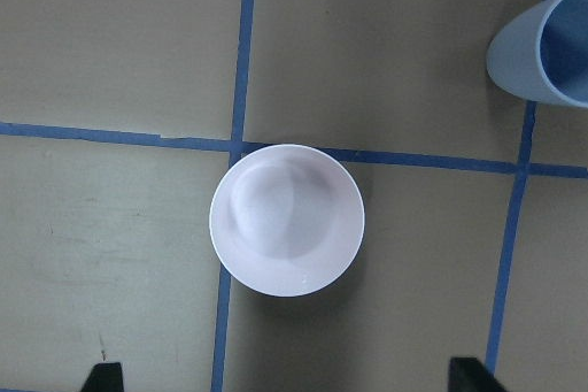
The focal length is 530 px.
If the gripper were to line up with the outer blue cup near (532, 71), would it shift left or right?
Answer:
right
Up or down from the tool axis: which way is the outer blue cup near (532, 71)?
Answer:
up
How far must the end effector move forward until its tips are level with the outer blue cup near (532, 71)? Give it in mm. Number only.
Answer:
195
